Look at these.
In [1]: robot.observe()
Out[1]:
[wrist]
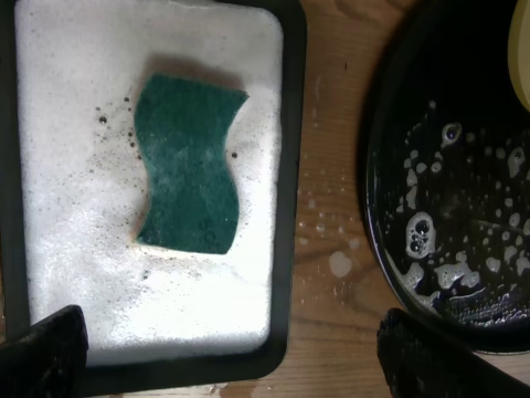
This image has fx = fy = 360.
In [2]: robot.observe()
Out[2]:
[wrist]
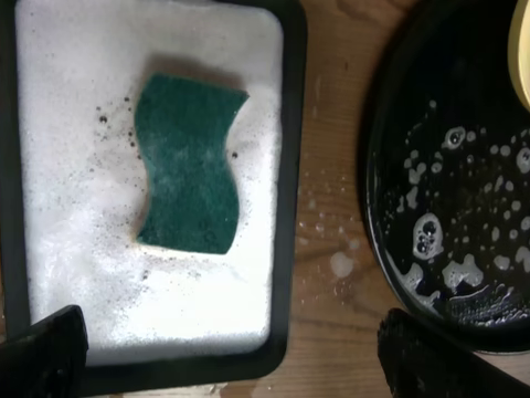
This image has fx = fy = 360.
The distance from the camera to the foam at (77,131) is 22.3 cm.
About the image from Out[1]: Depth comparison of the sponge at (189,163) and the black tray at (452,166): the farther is the black tray.
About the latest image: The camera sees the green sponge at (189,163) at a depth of 23.1 cm.
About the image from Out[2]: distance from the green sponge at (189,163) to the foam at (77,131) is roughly 7.6 cm
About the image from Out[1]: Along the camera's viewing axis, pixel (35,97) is 21.2 cm out.
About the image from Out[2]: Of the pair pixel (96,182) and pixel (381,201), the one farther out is pixel (381,201).
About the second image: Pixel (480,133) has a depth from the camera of 32.4 cm.
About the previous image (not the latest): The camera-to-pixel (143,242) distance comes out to 23.8 cm.
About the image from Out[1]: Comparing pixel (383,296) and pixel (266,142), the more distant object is pixel (383,296).
